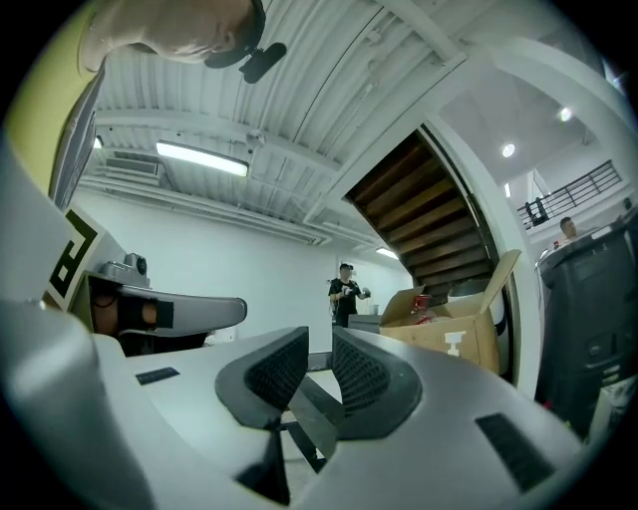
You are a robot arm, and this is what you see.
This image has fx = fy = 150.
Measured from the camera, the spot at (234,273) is 7.5 feet away.
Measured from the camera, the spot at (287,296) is 8.5 feet away.
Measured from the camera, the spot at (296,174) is 6.5 feet away.
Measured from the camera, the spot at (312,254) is 10.3 feet away.
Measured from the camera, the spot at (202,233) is 7.2 feet away.
